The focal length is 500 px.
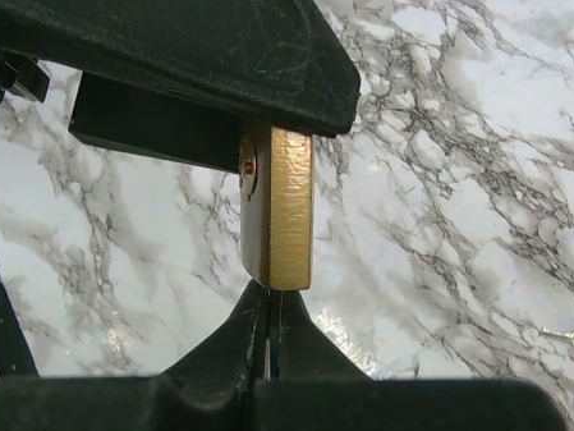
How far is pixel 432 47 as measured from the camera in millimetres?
480

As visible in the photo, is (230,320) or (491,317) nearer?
(230,320)

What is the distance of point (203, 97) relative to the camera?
9.2cm

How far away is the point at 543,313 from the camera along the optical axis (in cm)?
36.5

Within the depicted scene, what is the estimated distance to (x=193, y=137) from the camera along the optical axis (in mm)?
164

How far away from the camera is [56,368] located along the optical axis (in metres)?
0.39

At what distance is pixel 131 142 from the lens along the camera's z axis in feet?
0.53

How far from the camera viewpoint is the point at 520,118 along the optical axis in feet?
1.43

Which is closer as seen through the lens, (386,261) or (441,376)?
(441,376)

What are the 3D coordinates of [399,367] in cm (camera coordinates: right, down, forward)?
(8.2, 11.0, 36.1)

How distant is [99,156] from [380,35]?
0.29 m

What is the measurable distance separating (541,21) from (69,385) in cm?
55.3

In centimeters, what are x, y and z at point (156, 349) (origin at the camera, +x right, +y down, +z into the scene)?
(-10.1, 10.4, 38.7)

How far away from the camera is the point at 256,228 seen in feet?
0.37

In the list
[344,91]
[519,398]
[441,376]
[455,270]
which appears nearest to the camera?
[519,398]

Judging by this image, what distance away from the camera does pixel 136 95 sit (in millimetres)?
164

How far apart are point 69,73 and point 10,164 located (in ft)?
0.37

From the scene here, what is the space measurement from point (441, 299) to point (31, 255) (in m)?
0.34

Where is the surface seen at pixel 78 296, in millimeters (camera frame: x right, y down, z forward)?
(-172, 66, 413)

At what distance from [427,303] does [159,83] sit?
328 millimetres

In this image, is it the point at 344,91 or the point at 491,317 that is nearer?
the point at 344,91

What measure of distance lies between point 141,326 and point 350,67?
0.34m

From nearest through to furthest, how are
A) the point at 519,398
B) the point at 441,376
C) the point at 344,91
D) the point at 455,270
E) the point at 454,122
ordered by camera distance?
the point at 519,398 < the point at 344,91 < the point at 441,376 < the point at 455,270 < the point at 454,122
